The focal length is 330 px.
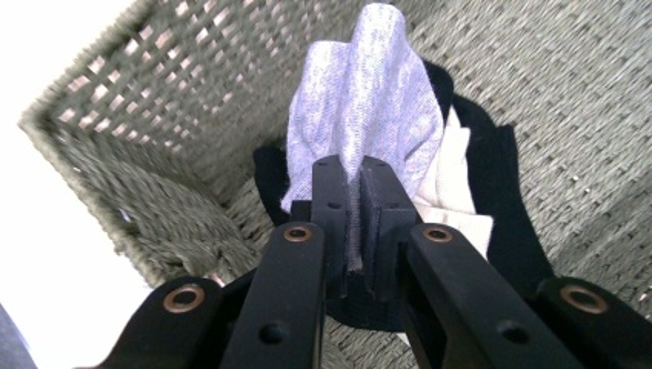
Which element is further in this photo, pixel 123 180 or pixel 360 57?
pixel 123 180

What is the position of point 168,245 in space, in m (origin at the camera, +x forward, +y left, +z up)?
(0.138, 0.065, -0.026)

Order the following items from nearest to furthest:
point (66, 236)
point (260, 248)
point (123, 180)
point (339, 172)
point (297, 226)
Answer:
point (297, 226)
point (339, 172)
point (123, 180)
point (260, 248)
point (66, 236)

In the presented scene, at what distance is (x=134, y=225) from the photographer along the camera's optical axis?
0.428 ft

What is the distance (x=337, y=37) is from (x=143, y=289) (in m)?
0.234

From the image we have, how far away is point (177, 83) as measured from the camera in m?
0.172

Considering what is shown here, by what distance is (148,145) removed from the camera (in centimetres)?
19.1

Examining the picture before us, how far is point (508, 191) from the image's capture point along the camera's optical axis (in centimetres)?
19.6

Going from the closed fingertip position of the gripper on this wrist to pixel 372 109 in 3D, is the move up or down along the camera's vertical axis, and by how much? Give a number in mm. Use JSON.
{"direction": "up", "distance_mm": 31}

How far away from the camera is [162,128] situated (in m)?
0.190

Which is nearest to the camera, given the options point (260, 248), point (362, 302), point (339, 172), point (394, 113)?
point (339, 172)

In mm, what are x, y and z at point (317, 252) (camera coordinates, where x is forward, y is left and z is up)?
(69, 1, -14)

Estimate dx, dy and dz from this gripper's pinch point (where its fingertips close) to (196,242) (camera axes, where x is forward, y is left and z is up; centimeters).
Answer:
(4.6, 7.2, -2.1)

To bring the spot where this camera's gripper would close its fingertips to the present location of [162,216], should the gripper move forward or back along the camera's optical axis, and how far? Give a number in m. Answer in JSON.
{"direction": "forward", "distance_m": 0.040}

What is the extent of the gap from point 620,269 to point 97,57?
29.4 centimetres

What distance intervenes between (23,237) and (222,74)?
21.8 cm

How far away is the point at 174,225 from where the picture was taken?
0.155m

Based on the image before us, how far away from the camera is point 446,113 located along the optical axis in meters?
0.183

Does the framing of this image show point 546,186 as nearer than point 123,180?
No

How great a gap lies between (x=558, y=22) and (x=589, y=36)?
0.021 metres

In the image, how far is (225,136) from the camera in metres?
0.235

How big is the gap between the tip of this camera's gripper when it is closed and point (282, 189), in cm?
9.5

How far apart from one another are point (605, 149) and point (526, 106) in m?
0.053

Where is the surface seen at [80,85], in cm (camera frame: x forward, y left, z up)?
(13.6, 10.0, 4.1)

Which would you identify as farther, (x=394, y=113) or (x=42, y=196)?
(x=42, y=196)

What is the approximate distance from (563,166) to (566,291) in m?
0.183

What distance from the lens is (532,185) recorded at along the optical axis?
208mm
